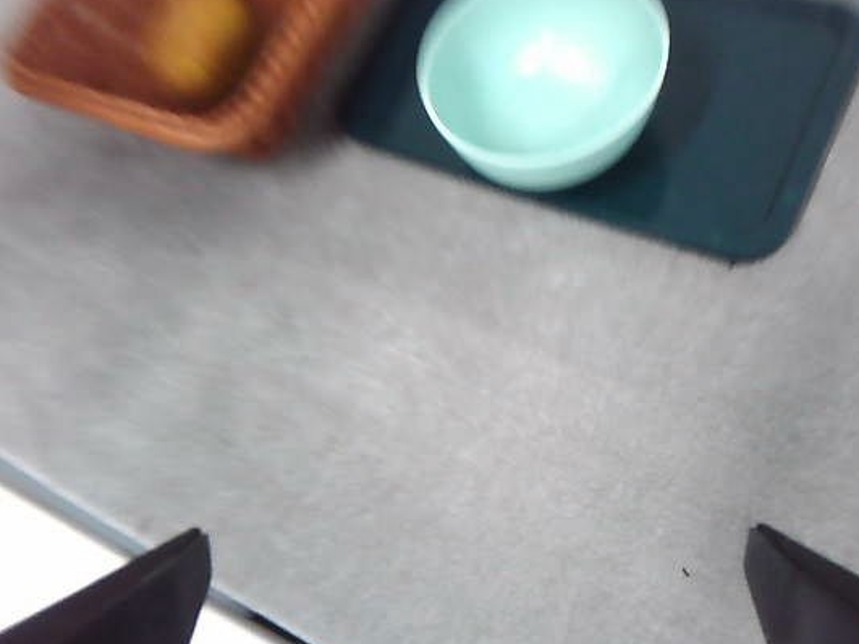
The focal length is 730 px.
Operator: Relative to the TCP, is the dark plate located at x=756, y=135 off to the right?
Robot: yes
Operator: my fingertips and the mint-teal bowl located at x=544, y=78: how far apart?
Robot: approx. 0.339 m
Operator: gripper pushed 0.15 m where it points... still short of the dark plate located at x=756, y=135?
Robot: yes
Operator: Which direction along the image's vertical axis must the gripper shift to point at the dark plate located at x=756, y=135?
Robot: up
